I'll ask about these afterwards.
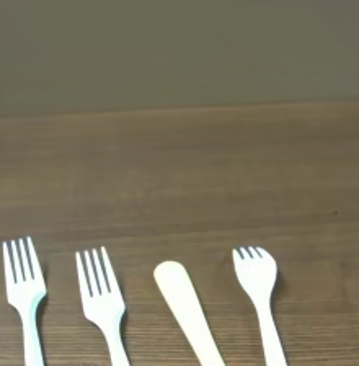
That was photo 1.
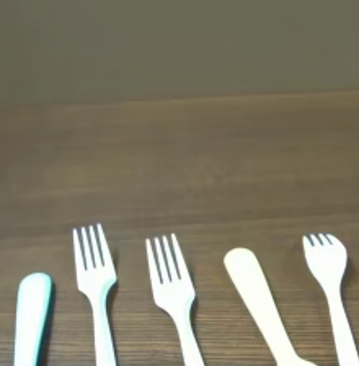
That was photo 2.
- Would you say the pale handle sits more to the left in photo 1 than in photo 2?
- Yes.
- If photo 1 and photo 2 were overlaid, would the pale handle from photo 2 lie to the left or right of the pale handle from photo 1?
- Right.
